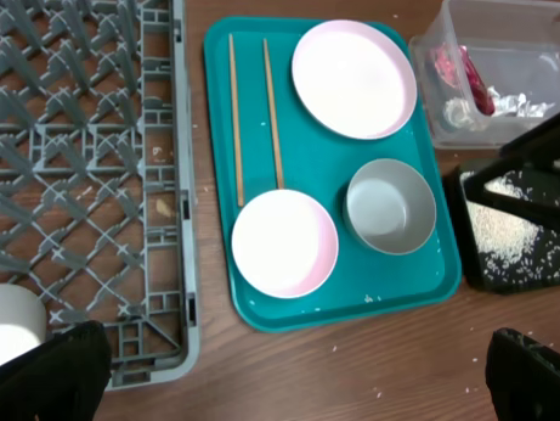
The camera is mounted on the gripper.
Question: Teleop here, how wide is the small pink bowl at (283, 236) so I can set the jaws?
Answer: Maybe 0.119 m.

